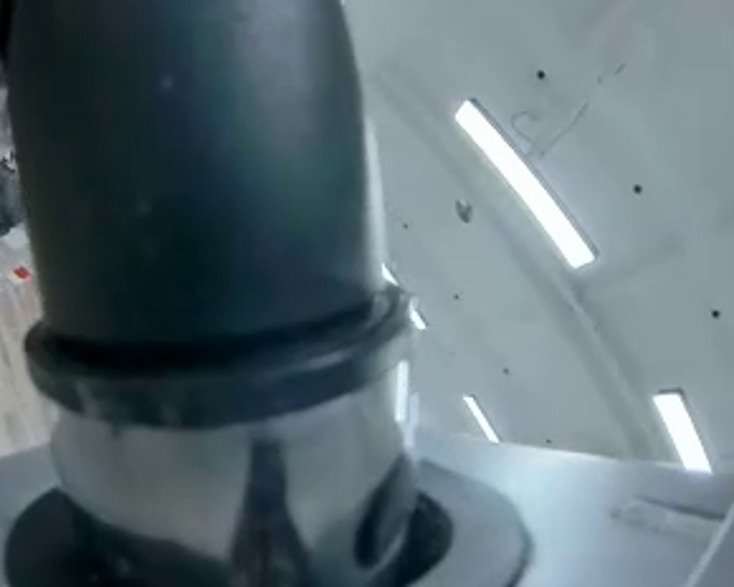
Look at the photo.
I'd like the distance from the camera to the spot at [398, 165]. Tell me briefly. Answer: Roughly 4.20 meters.
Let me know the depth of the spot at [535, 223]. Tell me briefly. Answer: 3.25 meters from the camera.
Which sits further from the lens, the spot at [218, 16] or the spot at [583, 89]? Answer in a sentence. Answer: It would be the spot at [583, 89].
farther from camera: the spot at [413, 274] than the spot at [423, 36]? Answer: yes
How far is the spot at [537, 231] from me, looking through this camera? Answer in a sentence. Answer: That's 3.26 meters.
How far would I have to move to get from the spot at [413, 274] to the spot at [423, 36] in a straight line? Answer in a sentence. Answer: My estimate is 2.89 meters.
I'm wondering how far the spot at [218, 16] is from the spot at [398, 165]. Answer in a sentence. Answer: That's roughly 4.39 meters.
